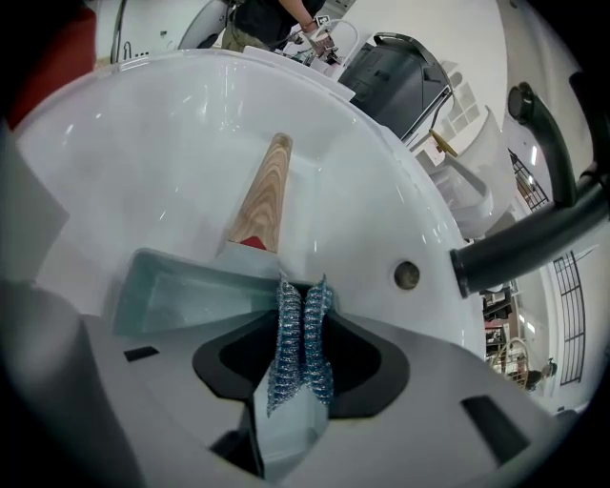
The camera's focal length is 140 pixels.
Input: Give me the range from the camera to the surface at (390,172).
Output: 118 mm
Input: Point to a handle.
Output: (262,195)
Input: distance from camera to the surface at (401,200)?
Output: 103 mm
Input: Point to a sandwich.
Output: I can't find the sandwich in this picture.
